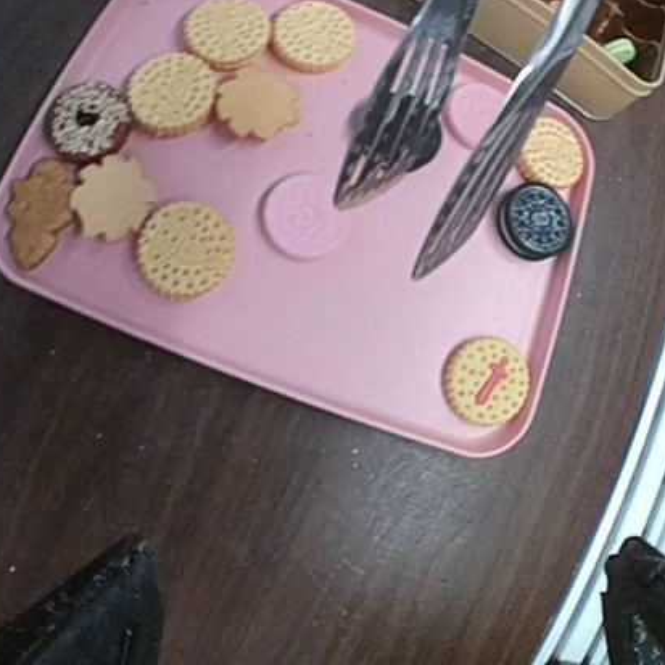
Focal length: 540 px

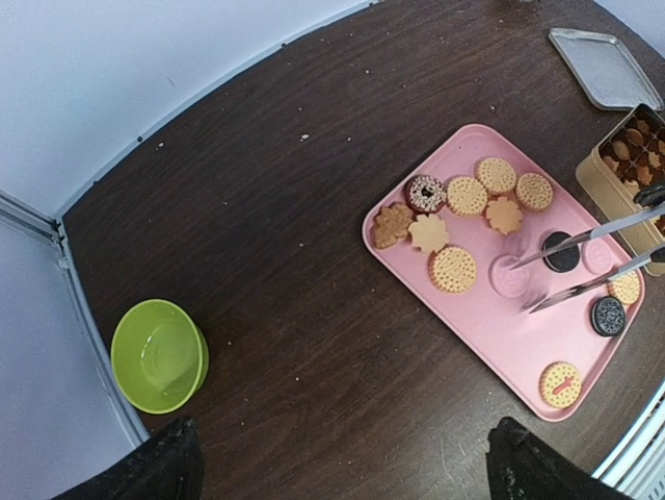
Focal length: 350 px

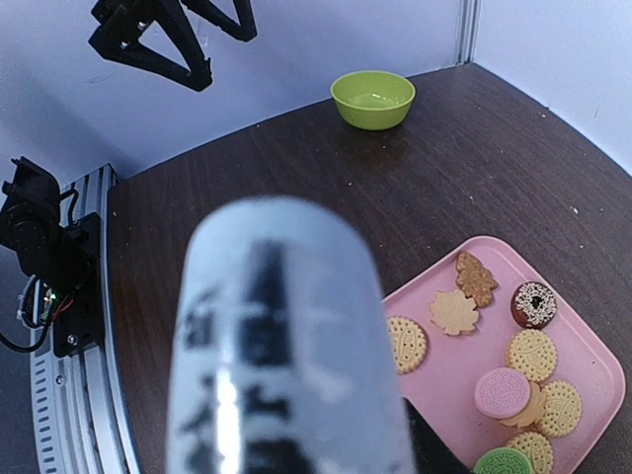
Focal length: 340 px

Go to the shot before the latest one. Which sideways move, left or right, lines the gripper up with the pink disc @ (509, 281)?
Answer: right
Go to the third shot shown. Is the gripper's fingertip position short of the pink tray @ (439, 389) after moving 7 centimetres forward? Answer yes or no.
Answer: Yes.
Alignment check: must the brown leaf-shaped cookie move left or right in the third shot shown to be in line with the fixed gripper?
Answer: left
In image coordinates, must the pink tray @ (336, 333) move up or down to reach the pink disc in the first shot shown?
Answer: up
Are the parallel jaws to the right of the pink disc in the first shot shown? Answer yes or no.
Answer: Yes.
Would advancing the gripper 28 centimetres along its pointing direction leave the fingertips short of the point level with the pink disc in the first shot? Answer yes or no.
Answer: No.
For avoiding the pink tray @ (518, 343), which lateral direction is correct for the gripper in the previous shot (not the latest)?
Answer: left
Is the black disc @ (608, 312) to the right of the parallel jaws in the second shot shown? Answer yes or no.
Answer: Yes.
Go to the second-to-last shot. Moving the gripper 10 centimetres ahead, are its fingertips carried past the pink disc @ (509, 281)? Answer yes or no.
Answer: No.
